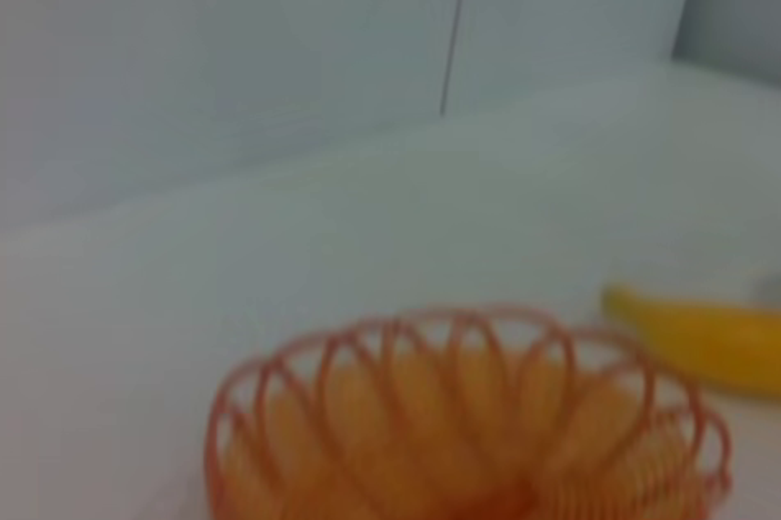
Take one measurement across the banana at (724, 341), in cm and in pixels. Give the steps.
Physical size ≈ 3.6 cm
Opposite edges: (719, 390), (729, 305)
Size in pixels = sqrt((729 - 719)^2 + (390 - 305)^2) = 86 px
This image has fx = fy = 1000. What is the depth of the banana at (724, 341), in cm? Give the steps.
Distance = focal length * physical size / size in pixels = 1000 * 3.6 / 86 = 41.9 cm
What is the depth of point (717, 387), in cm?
42.3
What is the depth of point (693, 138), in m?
0.73
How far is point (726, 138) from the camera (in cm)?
73.6
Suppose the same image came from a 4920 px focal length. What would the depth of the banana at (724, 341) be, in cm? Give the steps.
Distance = focal length * physical size / size in pixels = 4920 * 3.6 / 86 = 206.0 cm
